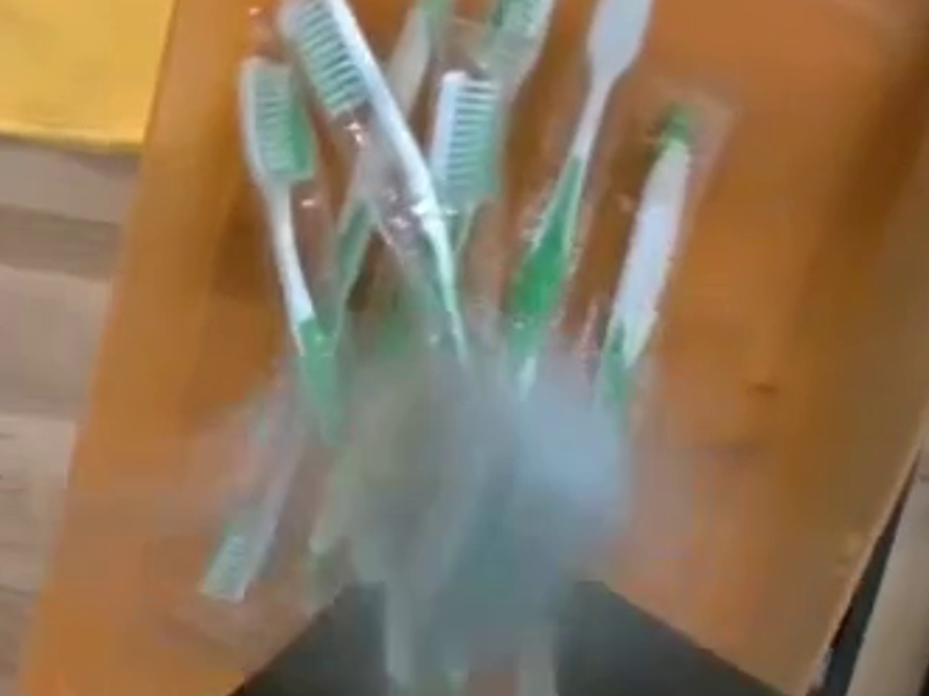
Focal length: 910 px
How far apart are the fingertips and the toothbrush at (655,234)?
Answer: About 17.2 cm.
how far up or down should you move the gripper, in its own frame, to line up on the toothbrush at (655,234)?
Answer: Up: 2.5 cm.
